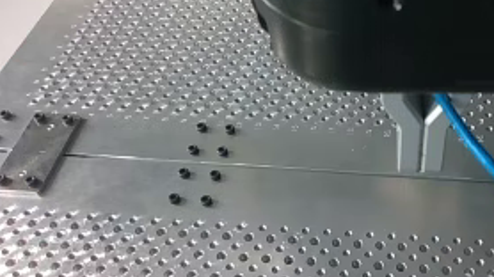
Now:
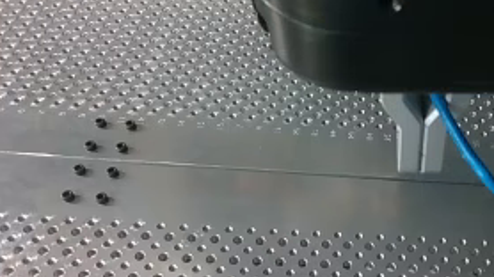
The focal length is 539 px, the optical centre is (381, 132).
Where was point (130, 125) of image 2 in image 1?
[229, 129]
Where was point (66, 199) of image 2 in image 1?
[173, 202]
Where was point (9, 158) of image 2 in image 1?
[119, 163]
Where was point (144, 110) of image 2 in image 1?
[242, 115]
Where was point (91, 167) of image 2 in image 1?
[195, 171]
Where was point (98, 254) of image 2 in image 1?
[205, 255]
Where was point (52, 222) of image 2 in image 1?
[160, 224]
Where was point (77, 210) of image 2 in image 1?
[183, 212]
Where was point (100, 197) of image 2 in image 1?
[204, 200]
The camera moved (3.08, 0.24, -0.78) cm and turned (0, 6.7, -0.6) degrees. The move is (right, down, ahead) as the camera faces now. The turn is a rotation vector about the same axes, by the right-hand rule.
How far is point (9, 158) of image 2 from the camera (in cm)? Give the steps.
Same point in image 1: (119, 163)
Lens distortion: small
Corrected for the turn = (119, 163) rotated by (0, -6.7, 0.6) degrees = (36, 162)
Disparity in x = 36 - 9 = 27 px
Pixels from centre = 36 - 381 = -345 px
Depth = (focal length * move right - pixels from centre * move ahead) / disparity = (539 * 3.08 - (-345) * (-0.78)) / 27 = (1660.12 - 269.1) / 27 = 1391.02 / 27 = 51.5 cm
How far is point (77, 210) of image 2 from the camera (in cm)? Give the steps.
Same point in image 1: (183, 212)
Lens distortion: small
Corrected for the turn = (183, 212) rotated by (0, -6.7, 0.6) degrees = (107, 214)
Disparity in x = 107 - 77 = 30 px
Pixels from centre = 107 - 381 = -274 px
Depth = (focal length * move right - pixels from centre * move ahead) / disparity = (539 * 3.08 - (-274) * (-0.78)) / 30 = (1660.12 - 213.72) / 30 = 1446.4 / 30 = 48.2 cm
